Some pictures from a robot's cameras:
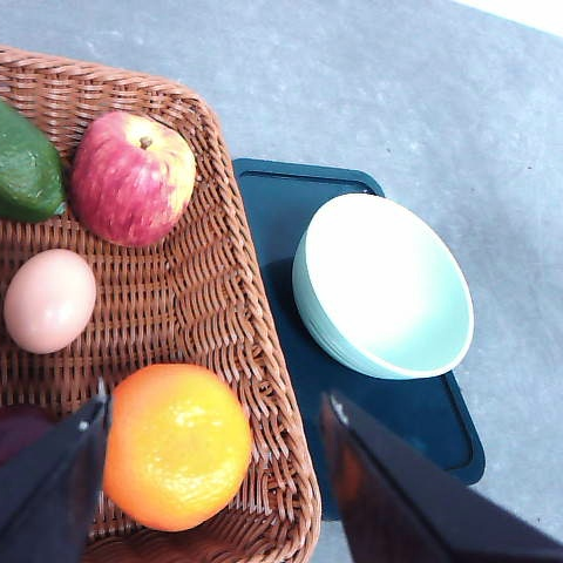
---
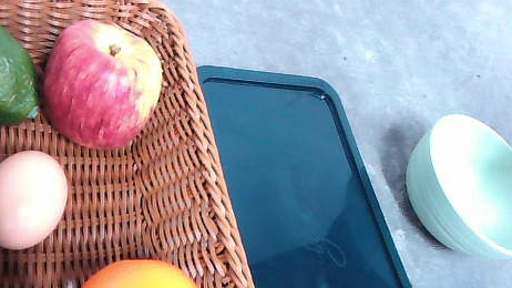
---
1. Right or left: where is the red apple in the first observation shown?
left
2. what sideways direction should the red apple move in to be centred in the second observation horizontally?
right
